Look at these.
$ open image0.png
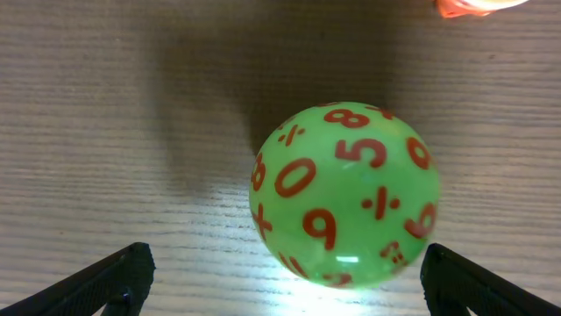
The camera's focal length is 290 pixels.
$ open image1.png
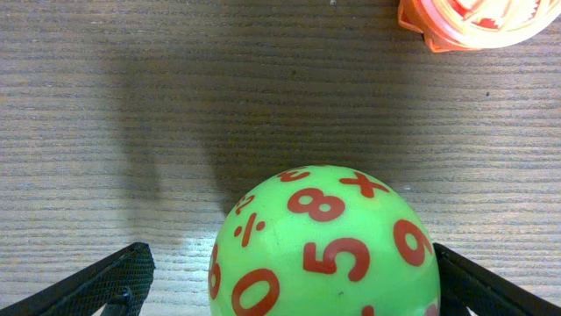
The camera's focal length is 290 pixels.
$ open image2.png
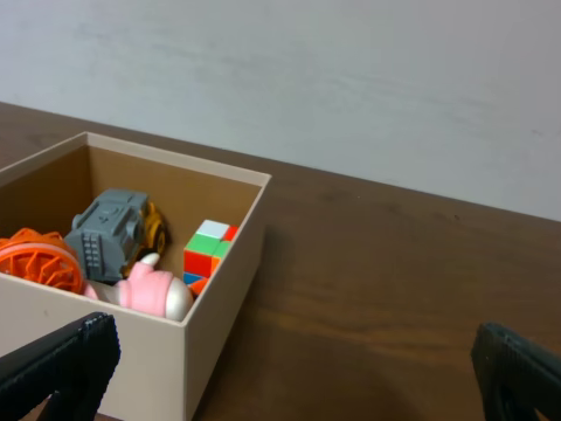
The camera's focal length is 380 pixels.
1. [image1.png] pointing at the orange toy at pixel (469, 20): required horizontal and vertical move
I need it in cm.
5.7 cm right / 7.2 cm up
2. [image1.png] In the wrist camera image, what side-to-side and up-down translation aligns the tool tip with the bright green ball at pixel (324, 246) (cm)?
1.1 cm right / 2.5 cm up
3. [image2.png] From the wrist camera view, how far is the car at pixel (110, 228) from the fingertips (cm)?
23.3 cm
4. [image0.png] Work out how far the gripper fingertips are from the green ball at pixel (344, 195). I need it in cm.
3.6 cm
